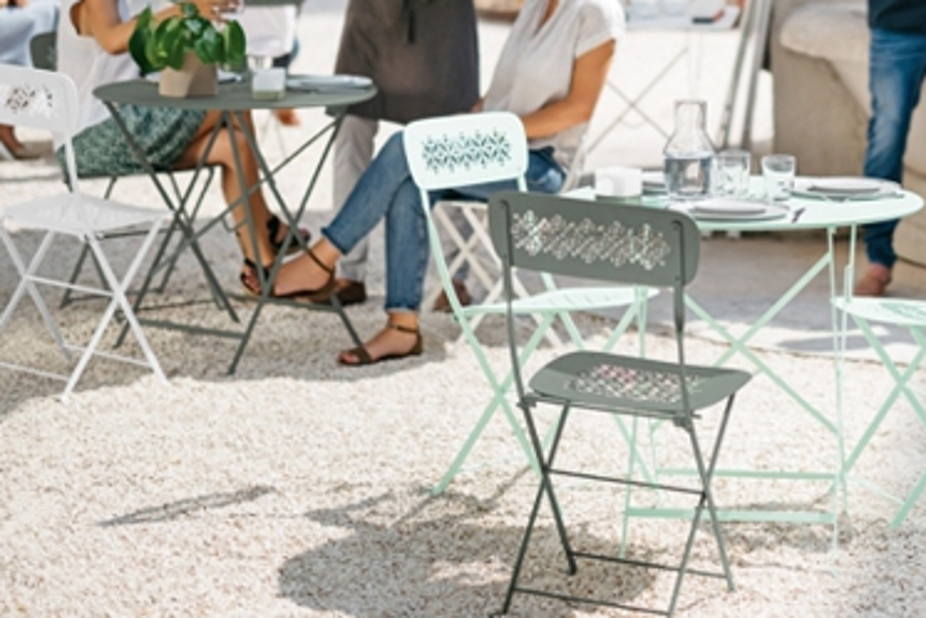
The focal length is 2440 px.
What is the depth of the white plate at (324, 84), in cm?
715.6
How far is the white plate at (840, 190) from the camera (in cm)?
566.0
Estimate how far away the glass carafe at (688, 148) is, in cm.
553.9
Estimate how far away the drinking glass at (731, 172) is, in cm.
557.8
